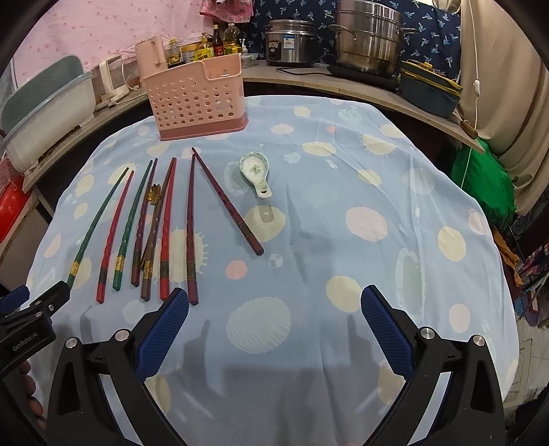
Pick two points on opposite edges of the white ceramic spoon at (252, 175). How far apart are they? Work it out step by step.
Actual span ≈ 3.1 cm
Edge pixels: (243, 176), (268, 174)
Apparent span = √((268 - 243)² + (176 - 174)²) = 25 px
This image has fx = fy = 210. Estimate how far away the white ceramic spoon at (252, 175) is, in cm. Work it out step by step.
Distance from the camera = focal length × actual span / apparent span = 210 × 3.1 / 25 = 26.0 cm
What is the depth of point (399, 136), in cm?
32.5
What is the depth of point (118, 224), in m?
0.22
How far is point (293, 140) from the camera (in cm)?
32.1
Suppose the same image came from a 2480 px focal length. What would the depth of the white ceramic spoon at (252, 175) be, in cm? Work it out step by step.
Distance from the camera = focal length × actual span / apparent span = 2480 × 3.1 / 25 = 307.5 cm
